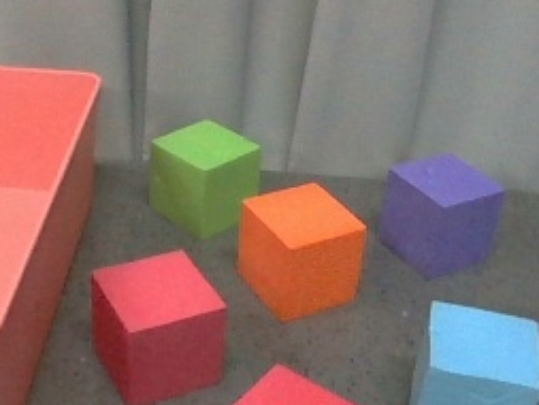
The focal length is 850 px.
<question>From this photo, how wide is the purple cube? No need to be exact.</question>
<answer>~8 cm</answer>
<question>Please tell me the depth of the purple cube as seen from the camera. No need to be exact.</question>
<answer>~58 cm</answer>
